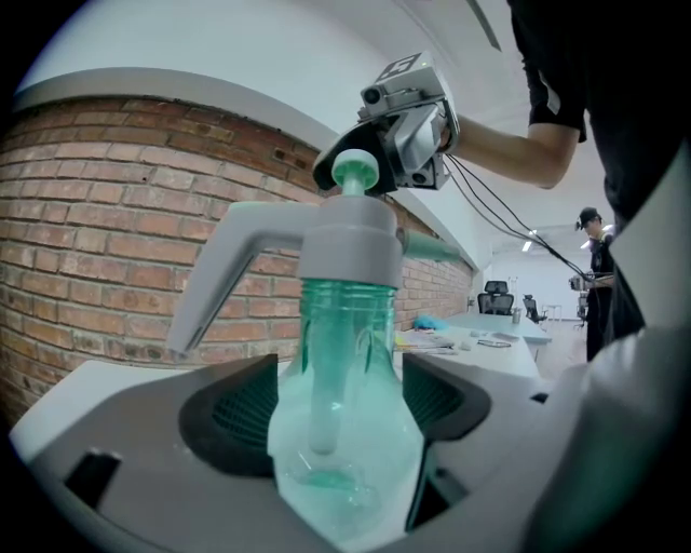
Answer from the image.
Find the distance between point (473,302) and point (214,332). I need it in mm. About 2351 mm, straight-line.
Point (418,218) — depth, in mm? Point (418,218) sits about 953 mm away.
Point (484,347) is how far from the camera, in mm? About 534 mm from the camera.
